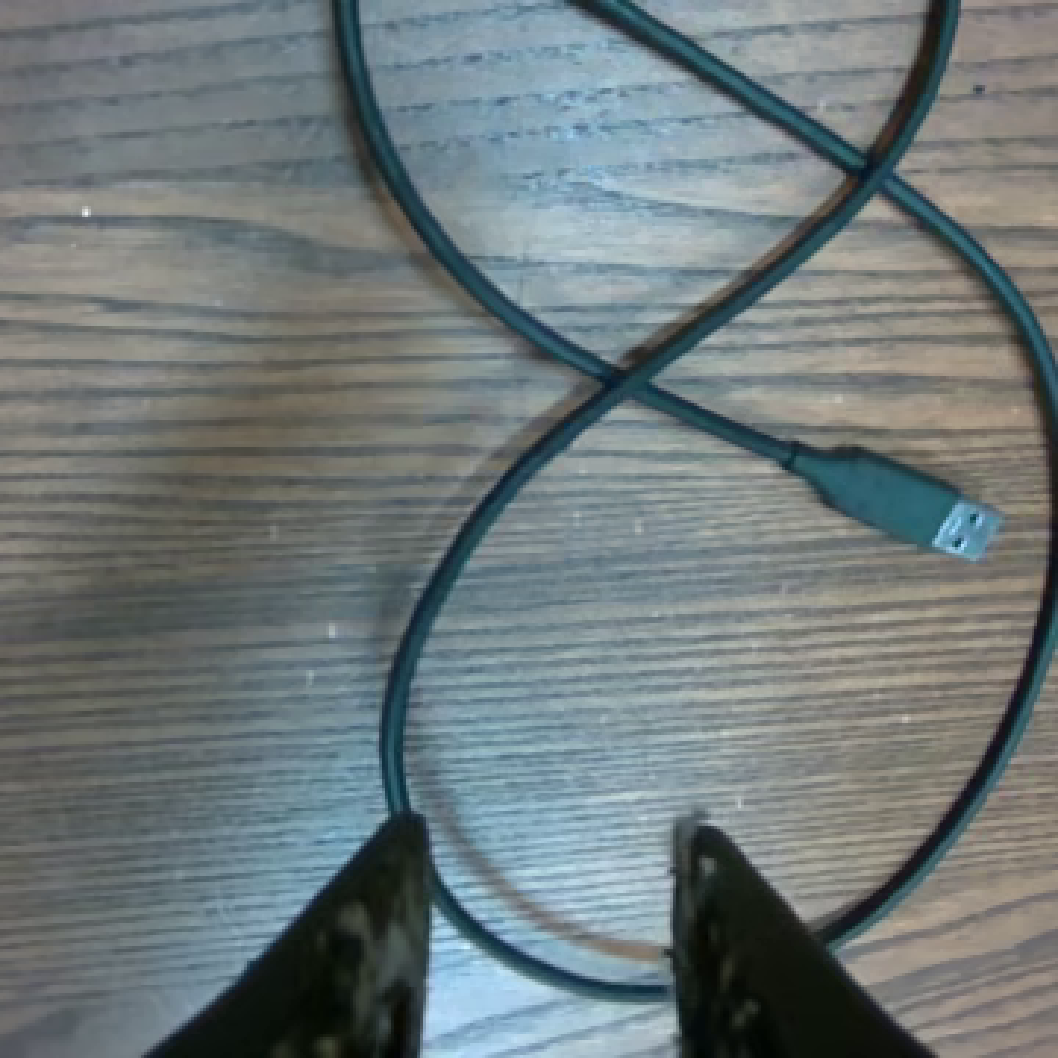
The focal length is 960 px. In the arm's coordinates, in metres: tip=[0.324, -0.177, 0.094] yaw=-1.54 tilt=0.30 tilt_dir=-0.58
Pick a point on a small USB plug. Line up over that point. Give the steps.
Small USB plug: at (874, 489)
Going straight down, the gripper lands at: (476, 594)
Gap right in the picture: about 0.084 m
Gap up in the picture: about 0.020 m
Picture right, in the arm's axes = (cos(yaw), sin(yaw)) = (cos(-1.54), sin(-1.54)) = (0.031, -1.000)
Picture up, in the arm's axes = (-sin(yaw), cos(yaw)) = (1.000, 0.031)
Move = gap right * picture right + gap up * picture up = 0.084 * (0.031, -1.000) + 0.020 * (1.000, 0.031) = (0.023, -0.083) m
Goal = tip + move = (0.324, -0.177) + (0.023, -0.083) = (0.347, -0.260) m
Distance to move = sqrt(0.023^2 + (-0.083)^2) = 0.086 m
Already lined up (within 0.02 m)? 0.086 >= 0.02, so no
